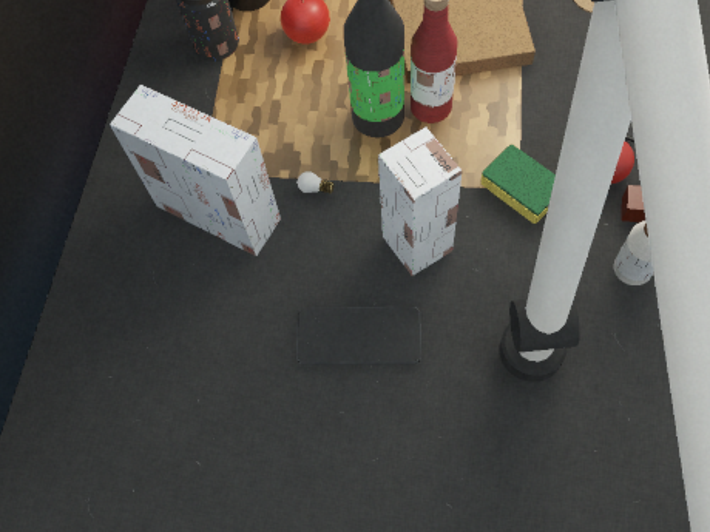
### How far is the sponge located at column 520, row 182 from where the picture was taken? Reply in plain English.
I'd estimate 109.2 centimetres.

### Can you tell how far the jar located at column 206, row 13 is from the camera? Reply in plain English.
Its depth is about 114.2 centimetres.

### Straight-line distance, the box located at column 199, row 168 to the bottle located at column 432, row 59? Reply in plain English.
approx 33.7 centimetres

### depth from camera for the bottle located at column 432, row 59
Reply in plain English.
The camera is 104.7 centimetres from the bottle located at column 432, row 59.

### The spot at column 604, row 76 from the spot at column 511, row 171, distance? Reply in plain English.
Close to 52.3 centimetres.

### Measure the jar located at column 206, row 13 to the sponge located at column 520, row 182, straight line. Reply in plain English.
About 49.6 centimetres apart.

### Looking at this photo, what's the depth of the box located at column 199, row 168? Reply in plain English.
93.0 centimetres.

